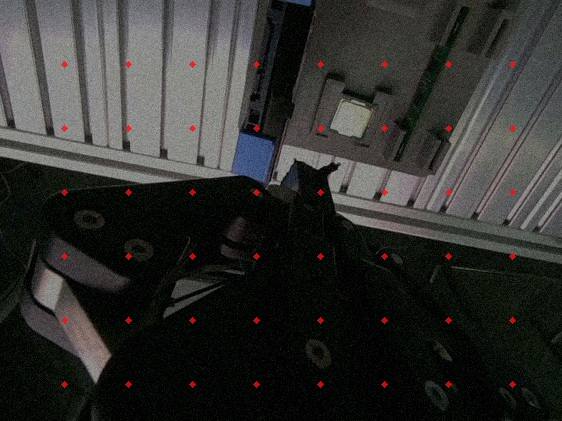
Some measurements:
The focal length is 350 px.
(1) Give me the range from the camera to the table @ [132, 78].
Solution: That's 12.9 in.
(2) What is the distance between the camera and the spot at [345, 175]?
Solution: 14.8 in or so.
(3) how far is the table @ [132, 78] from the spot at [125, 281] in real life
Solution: Roughly 12.4 in.
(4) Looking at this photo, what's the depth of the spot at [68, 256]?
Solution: Close to 2.7 in.
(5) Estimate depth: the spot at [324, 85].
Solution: Approximately 12.4 in.
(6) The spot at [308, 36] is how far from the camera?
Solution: Close to 6.5 in.
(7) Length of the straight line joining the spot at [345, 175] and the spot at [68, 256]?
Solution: approx 13.0 in
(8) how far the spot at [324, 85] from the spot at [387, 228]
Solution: approx 7.4 in
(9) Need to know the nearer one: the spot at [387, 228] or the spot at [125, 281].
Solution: Should be the spot at [125, 281].
